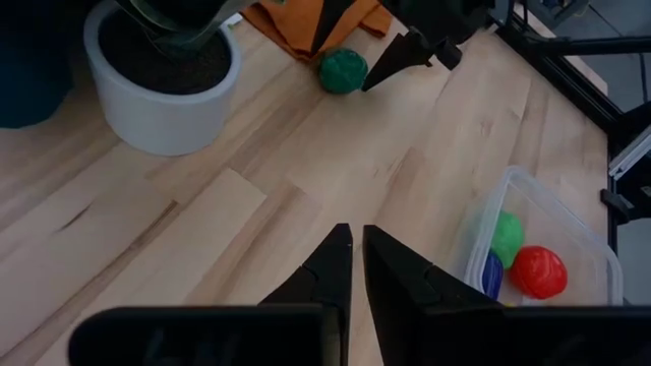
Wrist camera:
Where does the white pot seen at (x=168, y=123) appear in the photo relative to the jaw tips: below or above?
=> above
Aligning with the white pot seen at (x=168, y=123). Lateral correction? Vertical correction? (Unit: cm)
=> 11.8 cm left, 2.0 cm up
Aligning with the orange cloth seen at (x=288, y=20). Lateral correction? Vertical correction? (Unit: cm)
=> 5.6 cm left, 10.5 cm up
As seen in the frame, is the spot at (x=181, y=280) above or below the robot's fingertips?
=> below
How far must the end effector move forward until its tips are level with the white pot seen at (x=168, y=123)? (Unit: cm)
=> about 12.6 cm
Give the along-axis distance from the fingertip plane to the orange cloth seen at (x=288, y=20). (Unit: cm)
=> about 31.4 cm
